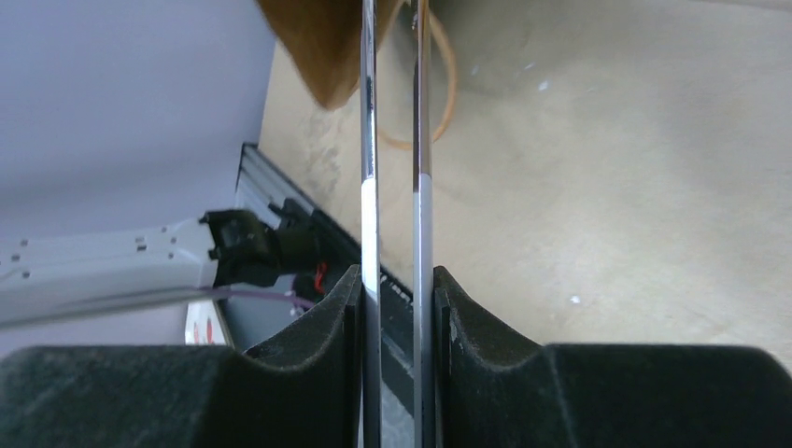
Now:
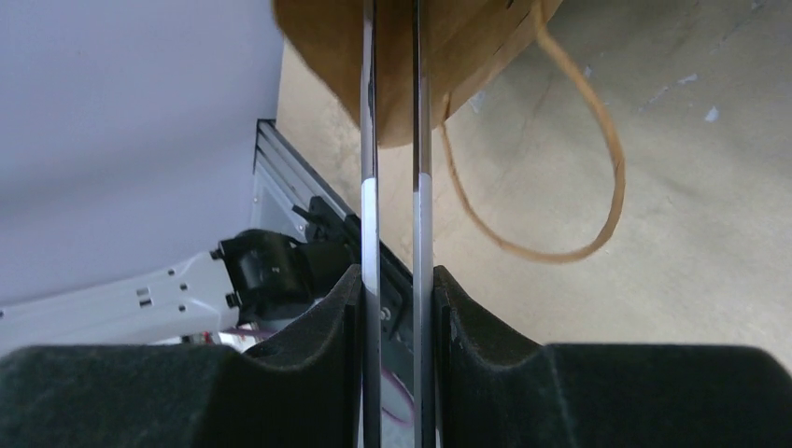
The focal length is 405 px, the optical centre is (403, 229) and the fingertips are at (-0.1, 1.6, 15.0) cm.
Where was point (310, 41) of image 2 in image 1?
[294, 29]
